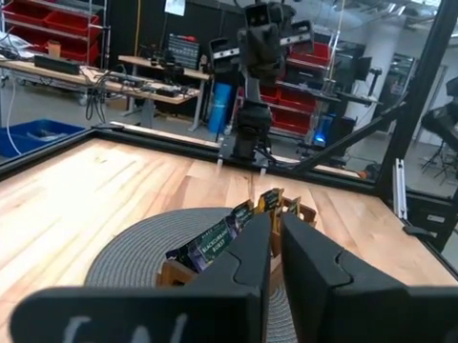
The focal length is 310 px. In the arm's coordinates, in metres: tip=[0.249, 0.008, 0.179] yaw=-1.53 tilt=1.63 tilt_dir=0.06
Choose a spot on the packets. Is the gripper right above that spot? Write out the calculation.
Packets: pixel (217, 242)
Spot straight below the gripper: below the picture
Gap right in the picture ≈ -0.018 m
Gap up in the picture ≈ 0.160 m
Picture right, in the arm's axes = (cos(yaw), sin(yaw)) = (cos(-1.53), sin(-1.53)) = (0.041, -0.999)
Picture up, in the arm's axes = (-sin(yaw), cos(yaw)) = (0.999, 0.041)
Move = gap right · picture right + gap up · picture up = -0.018 · (0.041, -0.999) + 0.160 · (0.999, 0.041) = (0.159, 0.025) m
Goal = tip + move = (0.249, 0.008) + (0.159, 0.025) = (0.408, 0.033) m
Distance to move = √(0.159² + 0.025²) = 0.161 m
Lined up (within 0.02 m)? 0.161 ≥ 0.02, so no
